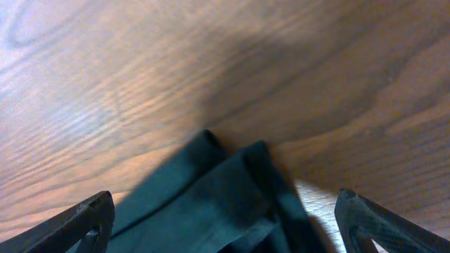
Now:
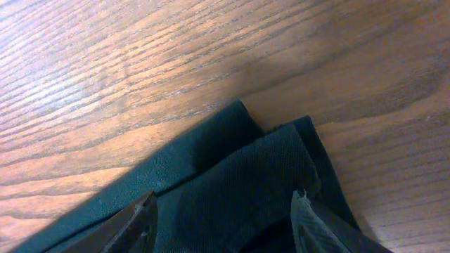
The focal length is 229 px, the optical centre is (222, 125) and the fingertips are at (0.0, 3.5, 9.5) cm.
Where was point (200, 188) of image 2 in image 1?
[176, 210]
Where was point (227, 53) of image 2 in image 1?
[197, 88]
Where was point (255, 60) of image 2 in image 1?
[219, 92]
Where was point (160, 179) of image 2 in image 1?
[150, 201]
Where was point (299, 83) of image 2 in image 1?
[258, 109]
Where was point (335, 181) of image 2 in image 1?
[290, 195]
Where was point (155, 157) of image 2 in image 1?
[145, 183]
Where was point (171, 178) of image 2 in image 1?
[157, 200]
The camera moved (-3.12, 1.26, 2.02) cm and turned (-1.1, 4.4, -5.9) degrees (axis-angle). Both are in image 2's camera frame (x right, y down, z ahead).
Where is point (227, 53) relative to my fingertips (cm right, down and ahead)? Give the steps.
Same point in image 1: (197, 88)
Lens distortion: small
Without the rotation = (197, 88) rotated by (1.1, -4.4, 5.9) degrees = (183, 80)
Parallax in x = 183 - 227 = -44 px
Pixels from centre = 183 - 222 = -39 px
Depth = (focal length × move right - pixels from centre × move ahead) / parallax = (229 × (-3.12) - (-39) × 2.02) / (-44) = (-714.48 - (-78.78)) / (-44) = -635.7 / (-44) = 14.4 cm
Right of the camera = (x - centre x) × depth / focal length = (227 - 222) × 14.4 / 229 = 0.3 cm
Down from the camera = (y - centre y) × depth / focal length = (53 - 125) × 14.4 / 229 = -4.5 cm
From the fingertips = (right, down, depth) - fingertips = (0.3, -4.5, 14.4) - (0.0, 3.5, 9.5) = (0.3, -8.0, 4.9) cm
Between the fingers? no
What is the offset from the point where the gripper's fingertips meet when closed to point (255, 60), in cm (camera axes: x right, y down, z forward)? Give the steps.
Same point in image 1: (219, 92)
Lens distortion: small
Without the rotation = (219, 92) rotated by (1.1, -4.4, 5.9) degrees = (205, 86)
Parallax in x = 205 - 255 = -50 px
Pixels from centre = 205 - 222 = -17 px
Depth = (focal length × move right - pixels from centre × move ahead) / parallax = (229 × (-3.12) - (-17) × 2.02) / (-50) = (-714.48 - (-34.34)) / (-50) = -680.14 / (-50) = 13.6 cm
Right of the camera = (x - centre x) × depth / focal length = (255 - 222) × 13.6 / 229 = 2.0 cm
Down from the camera = (y - centre y) × depth / focal length = (60 - 125) × 13.6 / 229 = -3.9 cm
From the fingertips = (right, down, depth) - fingertips = (2.0, -3.9, 13.6) - (0.0, 3.5, 9.5) = (2.0, -7.4, 4.1) cm
Between the fingers? no
